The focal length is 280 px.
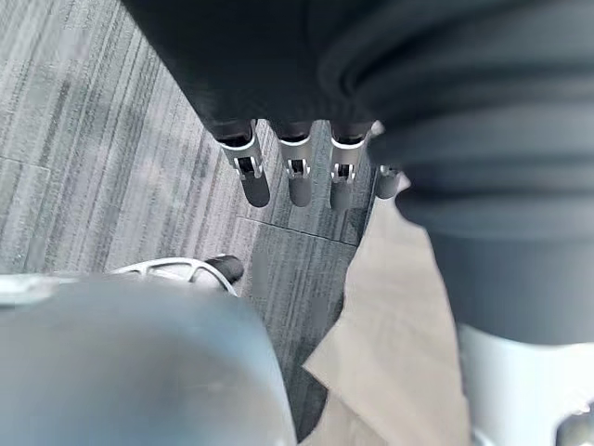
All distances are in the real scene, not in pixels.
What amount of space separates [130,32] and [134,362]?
1.907ft

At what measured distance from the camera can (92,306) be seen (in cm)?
13.8

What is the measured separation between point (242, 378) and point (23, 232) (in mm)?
528

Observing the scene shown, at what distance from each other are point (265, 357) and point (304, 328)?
20.00 inches

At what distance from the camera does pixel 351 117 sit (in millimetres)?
90

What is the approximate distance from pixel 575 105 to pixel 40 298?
0.194 m

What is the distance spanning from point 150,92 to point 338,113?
541mm

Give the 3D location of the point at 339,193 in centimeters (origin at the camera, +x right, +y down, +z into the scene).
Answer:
(2.2, -2.5, 18.1)

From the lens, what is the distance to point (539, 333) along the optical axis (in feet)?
0.170

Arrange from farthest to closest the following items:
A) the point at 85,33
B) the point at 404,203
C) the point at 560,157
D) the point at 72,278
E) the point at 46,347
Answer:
the point at 85,33, the point at 72,278, the point at 46,347, the point at 404,203, the point at 560,157

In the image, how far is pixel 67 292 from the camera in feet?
0.463

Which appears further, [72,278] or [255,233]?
[255,233]

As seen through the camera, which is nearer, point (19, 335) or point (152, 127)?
point (19, 335)

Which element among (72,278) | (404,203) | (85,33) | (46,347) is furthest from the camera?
(85,33)

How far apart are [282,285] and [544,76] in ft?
1.980

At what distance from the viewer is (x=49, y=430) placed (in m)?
0.089

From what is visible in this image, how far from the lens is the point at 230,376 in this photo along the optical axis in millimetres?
135

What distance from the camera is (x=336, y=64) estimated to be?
0.060 meters

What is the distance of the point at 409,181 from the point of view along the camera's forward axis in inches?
2.50

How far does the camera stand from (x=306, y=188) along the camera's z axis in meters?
0.183

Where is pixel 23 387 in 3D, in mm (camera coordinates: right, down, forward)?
(-98, 54, 96)

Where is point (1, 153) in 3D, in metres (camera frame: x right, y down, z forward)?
(-0.470, -0.121, 0.429)

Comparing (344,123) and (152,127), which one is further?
(152,127)
